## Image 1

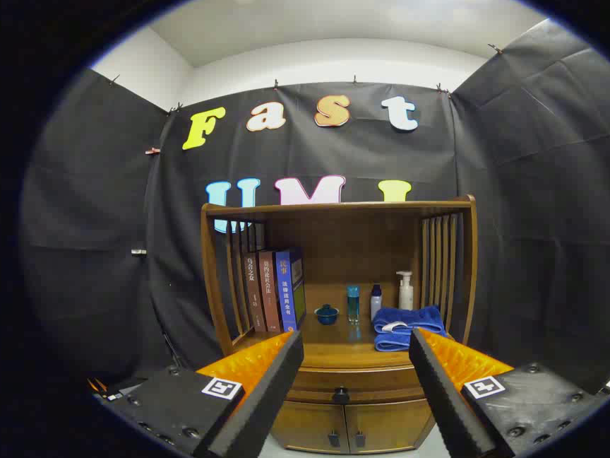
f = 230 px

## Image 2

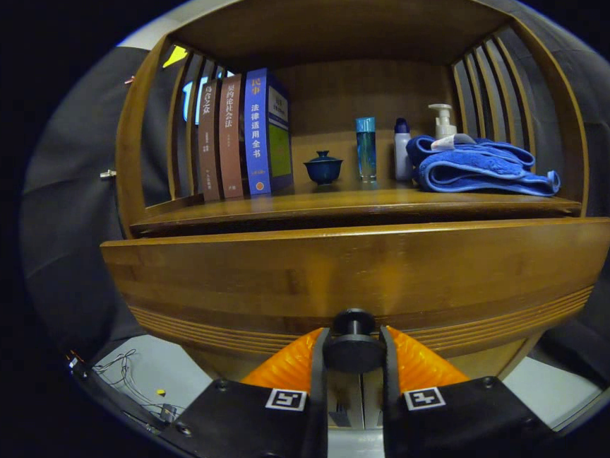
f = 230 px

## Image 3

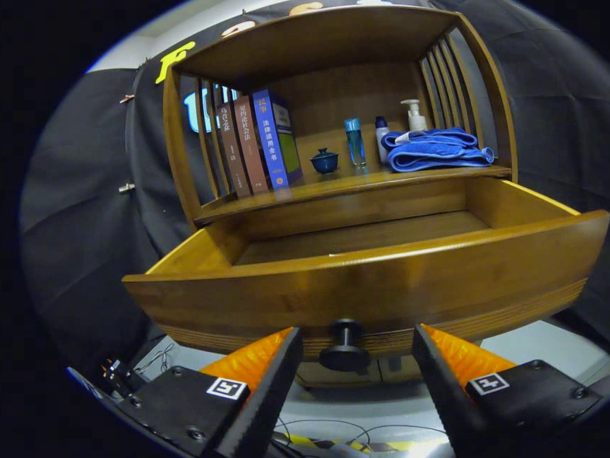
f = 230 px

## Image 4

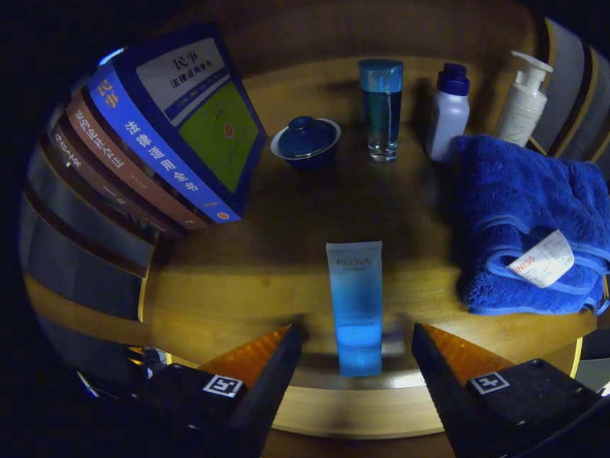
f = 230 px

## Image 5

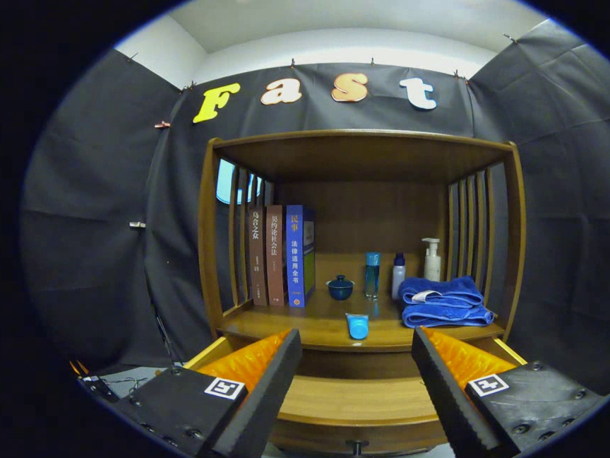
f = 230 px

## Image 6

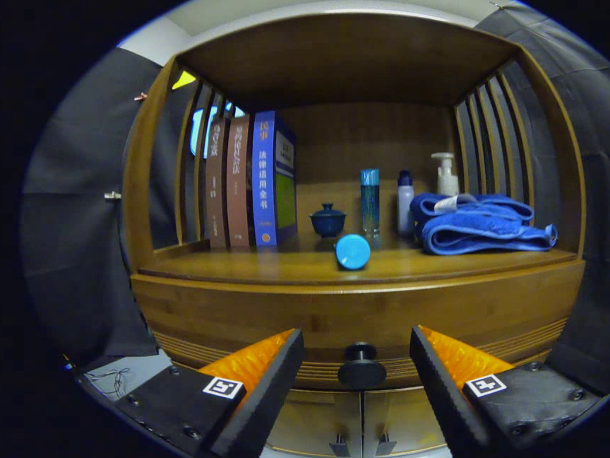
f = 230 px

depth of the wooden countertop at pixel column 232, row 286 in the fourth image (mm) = 217
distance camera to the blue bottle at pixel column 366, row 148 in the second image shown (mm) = 386
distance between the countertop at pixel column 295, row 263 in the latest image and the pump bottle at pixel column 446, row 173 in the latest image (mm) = 361
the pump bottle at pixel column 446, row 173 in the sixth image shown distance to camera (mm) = 384
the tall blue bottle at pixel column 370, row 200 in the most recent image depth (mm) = 411
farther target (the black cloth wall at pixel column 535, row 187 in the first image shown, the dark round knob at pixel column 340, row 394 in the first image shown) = black cloth wall
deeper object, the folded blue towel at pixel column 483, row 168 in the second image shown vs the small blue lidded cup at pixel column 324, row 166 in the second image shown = small blue lidded cup
